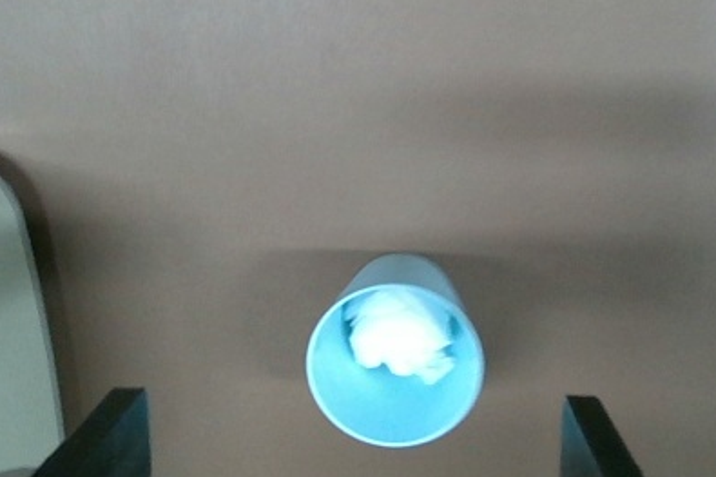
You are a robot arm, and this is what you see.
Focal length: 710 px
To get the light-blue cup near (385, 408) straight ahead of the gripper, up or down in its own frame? down
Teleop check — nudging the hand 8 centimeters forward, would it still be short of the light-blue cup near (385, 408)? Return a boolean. true
